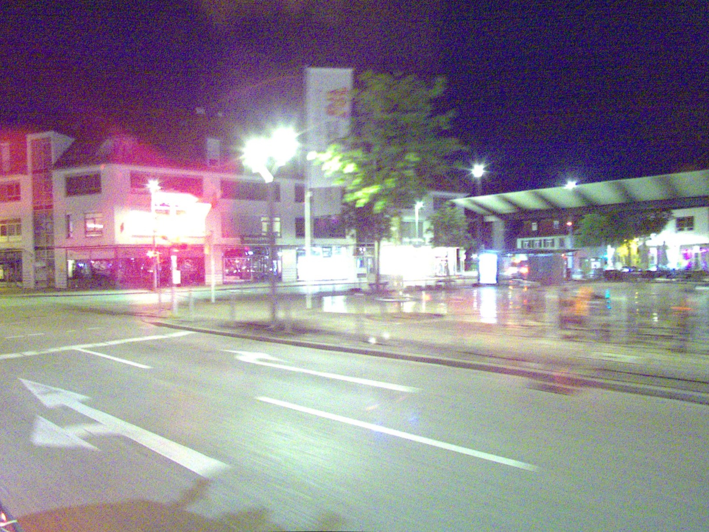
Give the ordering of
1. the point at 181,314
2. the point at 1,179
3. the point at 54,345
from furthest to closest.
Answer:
the point at 1,179
the point at 181,314
the point at 54,345

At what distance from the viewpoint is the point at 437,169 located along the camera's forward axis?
11.5m

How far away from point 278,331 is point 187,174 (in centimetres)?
3217

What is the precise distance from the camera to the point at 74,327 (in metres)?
13.0

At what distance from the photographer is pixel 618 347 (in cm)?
726

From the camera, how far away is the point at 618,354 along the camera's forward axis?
6.89m

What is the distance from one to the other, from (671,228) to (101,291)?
55980 millimetres

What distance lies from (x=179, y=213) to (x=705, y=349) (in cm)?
3772

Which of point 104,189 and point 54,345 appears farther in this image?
point 104,189

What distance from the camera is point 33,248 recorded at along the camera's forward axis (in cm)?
3746

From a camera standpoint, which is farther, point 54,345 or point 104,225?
point 104,225

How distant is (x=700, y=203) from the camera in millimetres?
7724

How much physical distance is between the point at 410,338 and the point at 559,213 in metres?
3.80

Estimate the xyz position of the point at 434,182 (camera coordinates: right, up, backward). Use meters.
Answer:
(2.16, 2.19, -12.18)

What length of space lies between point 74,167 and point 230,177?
42.6 ft

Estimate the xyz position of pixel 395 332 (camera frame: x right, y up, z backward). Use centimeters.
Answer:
(88, -139, -960)

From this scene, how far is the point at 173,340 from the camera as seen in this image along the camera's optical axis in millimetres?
10074

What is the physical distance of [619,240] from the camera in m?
41.9

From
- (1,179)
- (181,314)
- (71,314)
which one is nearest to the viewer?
(181,314)

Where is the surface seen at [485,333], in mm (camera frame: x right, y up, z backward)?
(2648, -1335, -9246)

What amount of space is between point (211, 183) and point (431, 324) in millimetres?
33724

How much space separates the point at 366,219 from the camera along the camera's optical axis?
24.6 m

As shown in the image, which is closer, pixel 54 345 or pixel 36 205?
pixel 54 345
